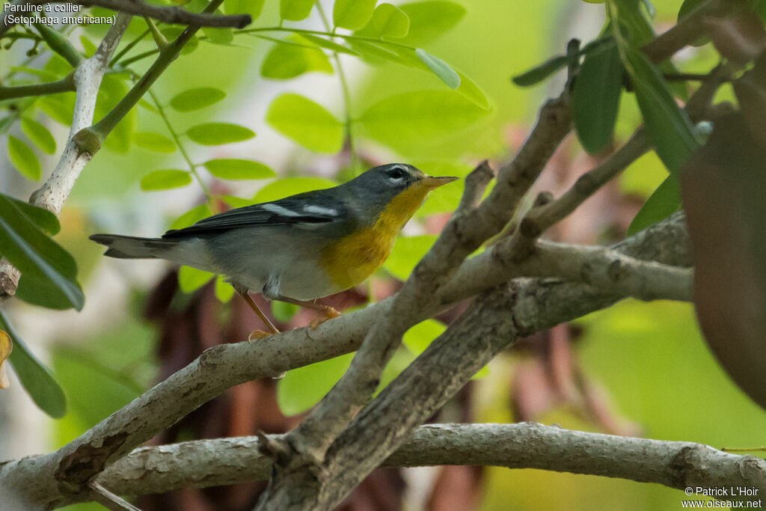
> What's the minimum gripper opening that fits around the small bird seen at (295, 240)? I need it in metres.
About 0.045 metres across.
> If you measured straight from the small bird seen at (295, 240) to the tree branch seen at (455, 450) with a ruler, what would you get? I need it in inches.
Somewhere around 3.9 inches.
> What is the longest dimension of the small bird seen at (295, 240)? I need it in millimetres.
Probably 121 millimetres.
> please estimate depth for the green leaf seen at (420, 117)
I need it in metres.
Maybe 0.283 metres.
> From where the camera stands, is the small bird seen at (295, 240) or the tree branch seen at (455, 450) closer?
That's the tree branch.
